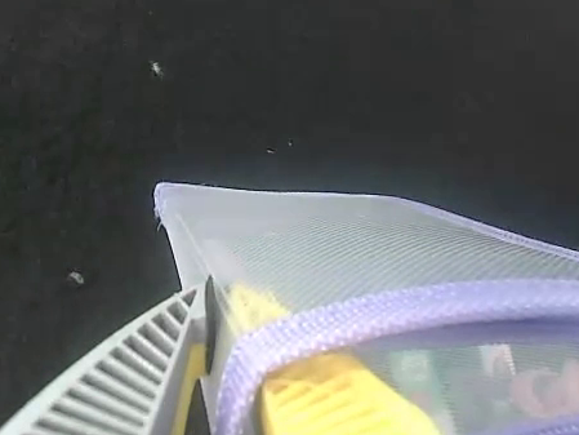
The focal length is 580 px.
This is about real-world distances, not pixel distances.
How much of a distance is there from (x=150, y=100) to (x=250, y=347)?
23.0 cm

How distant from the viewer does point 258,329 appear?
0.104 m

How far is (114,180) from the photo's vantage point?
0.286 metres

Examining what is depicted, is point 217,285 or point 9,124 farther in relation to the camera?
point 9,124

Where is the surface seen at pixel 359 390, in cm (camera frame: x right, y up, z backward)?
(1.1, -2.7, -9.4)

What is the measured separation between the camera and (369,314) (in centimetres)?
10.8

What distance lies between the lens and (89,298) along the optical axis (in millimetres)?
266

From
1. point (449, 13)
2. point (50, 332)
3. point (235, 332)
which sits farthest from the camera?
point (449, 13)

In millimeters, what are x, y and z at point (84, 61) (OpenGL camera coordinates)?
(-109, 83, -305)

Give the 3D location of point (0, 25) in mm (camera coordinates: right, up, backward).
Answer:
(-155, 103, -306)

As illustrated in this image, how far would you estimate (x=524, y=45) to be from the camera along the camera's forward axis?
356mm

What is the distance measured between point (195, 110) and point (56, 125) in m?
0.070

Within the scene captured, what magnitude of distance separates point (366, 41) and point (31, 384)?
9.76 inches

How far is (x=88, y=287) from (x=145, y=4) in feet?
0.530

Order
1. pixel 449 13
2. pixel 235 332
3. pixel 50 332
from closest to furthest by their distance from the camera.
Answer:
pixel 235 332 → pixel 50 332 → pixel 449 13

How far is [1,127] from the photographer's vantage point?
0.938ft

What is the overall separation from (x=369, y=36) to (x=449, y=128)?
7.1cm

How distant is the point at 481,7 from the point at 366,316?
0.312 m

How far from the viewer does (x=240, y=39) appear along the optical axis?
326 millimetres

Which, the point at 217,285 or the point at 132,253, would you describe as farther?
the point at 132,253

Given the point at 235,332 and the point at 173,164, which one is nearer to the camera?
the point at 235,332

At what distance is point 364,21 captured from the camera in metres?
0.344

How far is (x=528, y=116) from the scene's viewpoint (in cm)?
34.0
